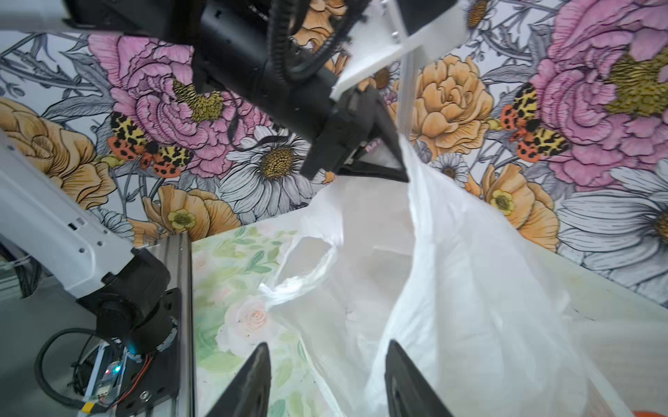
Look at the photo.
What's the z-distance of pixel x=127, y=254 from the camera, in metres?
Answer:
0.308 metres
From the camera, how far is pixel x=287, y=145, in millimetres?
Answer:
664 millimetres
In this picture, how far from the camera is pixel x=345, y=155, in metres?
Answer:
0.184 metres
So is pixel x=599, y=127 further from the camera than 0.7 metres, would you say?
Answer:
Nope
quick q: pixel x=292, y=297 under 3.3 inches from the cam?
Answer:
Nope
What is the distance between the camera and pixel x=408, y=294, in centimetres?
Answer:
14.1 centimetres
